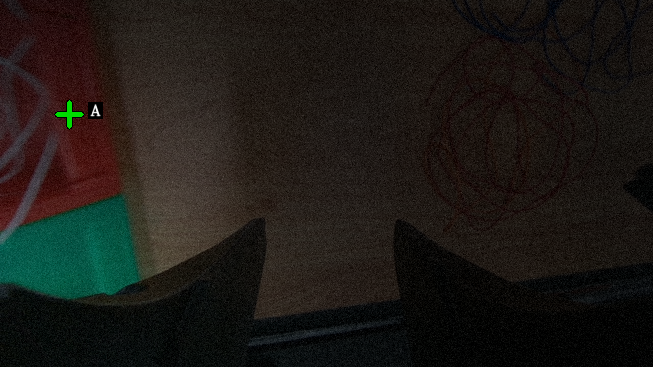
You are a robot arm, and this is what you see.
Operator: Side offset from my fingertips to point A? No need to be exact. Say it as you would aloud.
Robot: Six inches to the left.
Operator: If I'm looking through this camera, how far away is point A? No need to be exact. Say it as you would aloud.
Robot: Seven inches.
